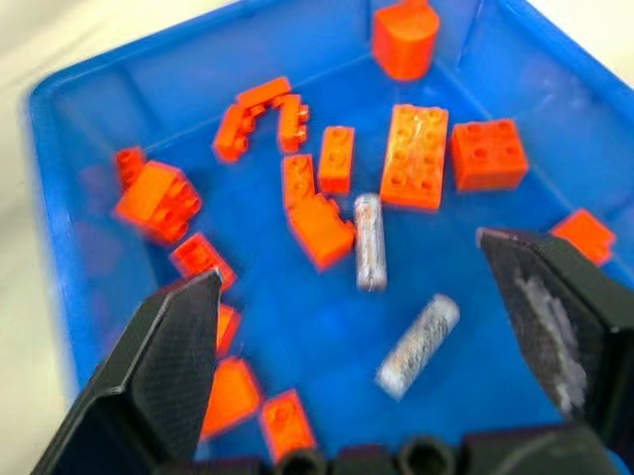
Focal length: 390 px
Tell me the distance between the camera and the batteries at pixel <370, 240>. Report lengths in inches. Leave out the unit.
7.6

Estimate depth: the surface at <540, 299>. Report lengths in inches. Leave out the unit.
2.9

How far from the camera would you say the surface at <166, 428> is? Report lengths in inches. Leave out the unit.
2.6

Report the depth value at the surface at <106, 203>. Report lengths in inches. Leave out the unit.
7.4

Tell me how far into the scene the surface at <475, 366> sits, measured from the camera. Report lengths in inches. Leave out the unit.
7.0

